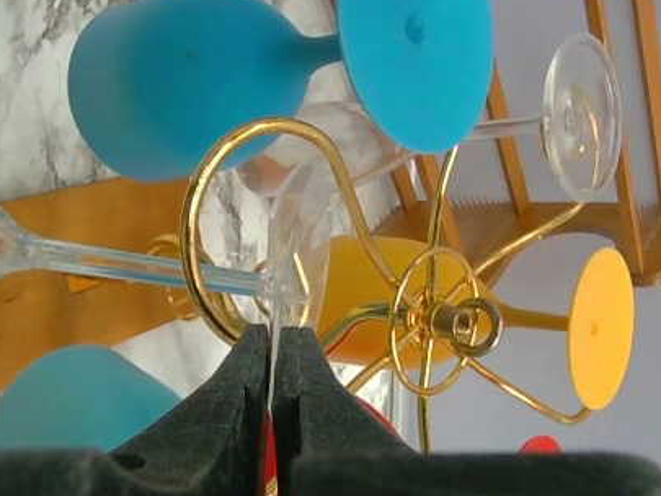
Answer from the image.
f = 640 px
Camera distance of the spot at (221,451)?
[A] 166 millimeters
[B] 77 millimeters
B
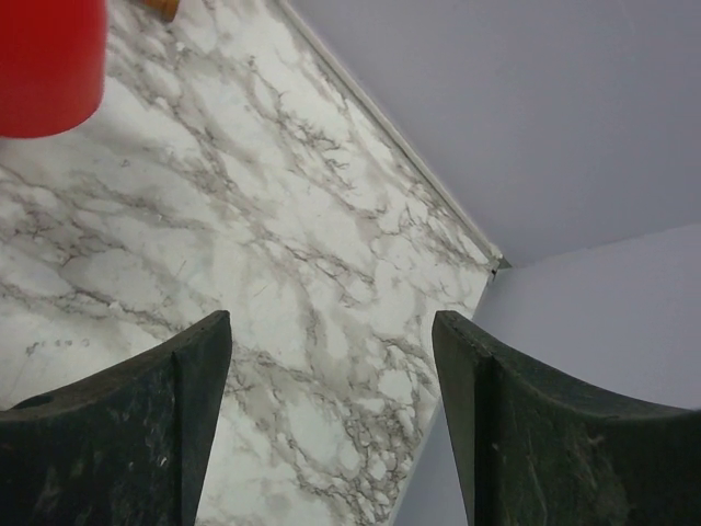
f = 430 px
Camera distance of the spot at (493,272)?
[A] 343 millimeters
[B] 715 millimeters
B
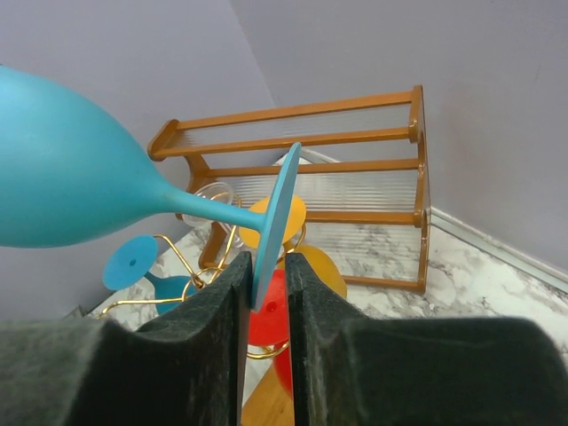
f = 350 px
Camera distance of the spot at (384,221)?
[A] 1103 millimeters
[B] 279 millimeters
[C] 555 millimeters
C
